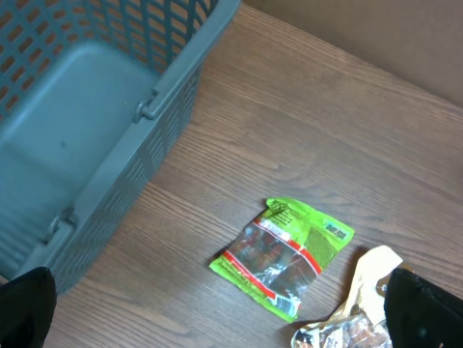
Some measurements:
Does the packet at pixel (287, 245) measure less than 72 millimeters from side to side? no
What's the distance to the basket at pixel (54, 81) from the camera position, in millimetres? 502 millimeters
